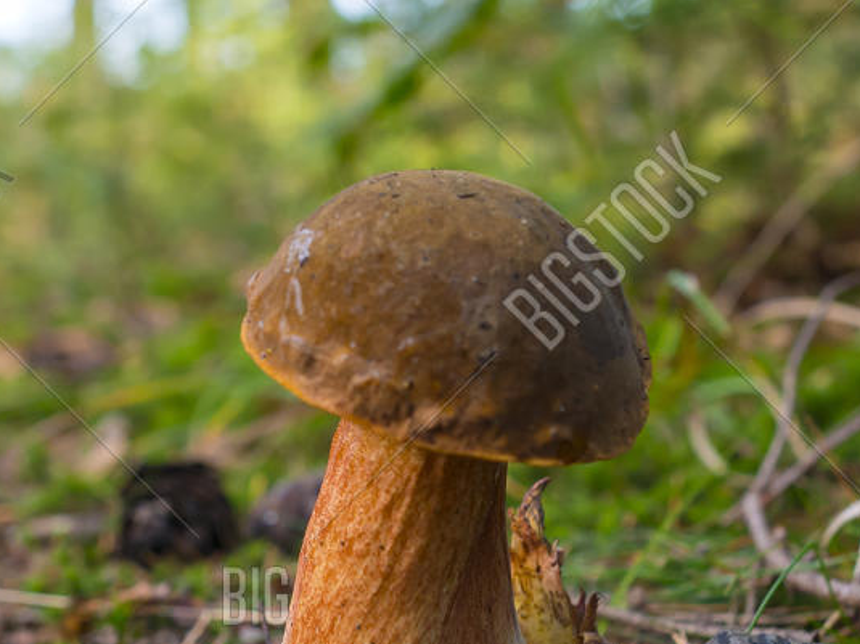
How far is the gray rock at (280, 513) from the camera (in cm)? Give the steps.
Opposite edges: (314, 471), (286, 555)
Physical span: about 2.4 cm
Span in pixels = sqrt((314 - 286)^2 + (555 - 471)^2) = 89 px
Focal length: about 1490 px
Depth = focal length * physical span / span in pixels = 1490 * 2.4 / 89 = 40.2 cm
